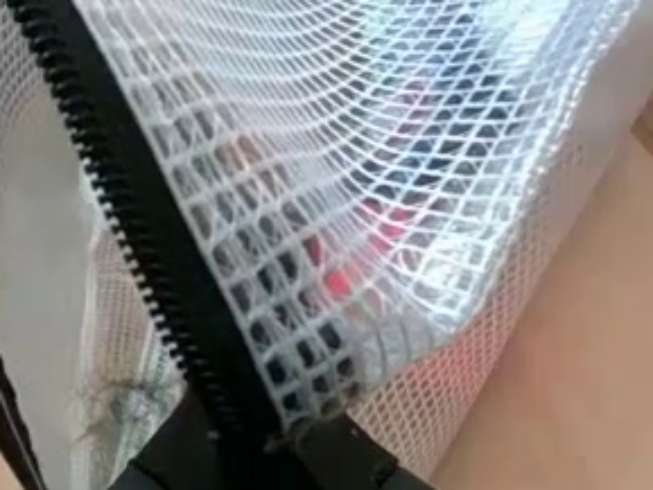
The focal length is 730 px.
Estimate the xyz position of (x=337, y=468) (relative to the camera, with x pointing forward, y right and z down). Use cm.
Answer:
(7.4, 0.1, 2.2)

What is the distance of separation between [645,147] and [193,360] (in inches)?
4.93

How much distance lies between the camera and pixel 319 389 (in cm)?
8.5

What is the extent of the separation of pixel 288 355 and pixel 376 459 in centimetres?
1.5

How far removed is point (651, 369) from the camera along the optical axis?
0.16 metres

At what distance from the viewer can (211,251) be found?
0.08m

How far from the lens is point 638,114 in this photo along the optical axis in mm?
165

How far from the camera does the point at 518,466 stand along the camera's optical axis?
0.17m

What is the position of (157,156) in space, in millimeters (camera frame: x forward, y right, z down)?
(77, -18, -9)

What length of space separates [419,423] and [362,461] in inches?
3.98

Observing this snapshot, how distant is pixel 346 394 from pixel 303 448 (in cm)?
1.1

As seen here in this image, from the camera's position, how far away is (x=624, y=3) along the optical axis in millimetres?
154

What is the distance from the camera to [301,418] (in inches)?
3.24

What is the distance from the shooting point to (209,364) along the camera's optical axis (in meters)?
0.08
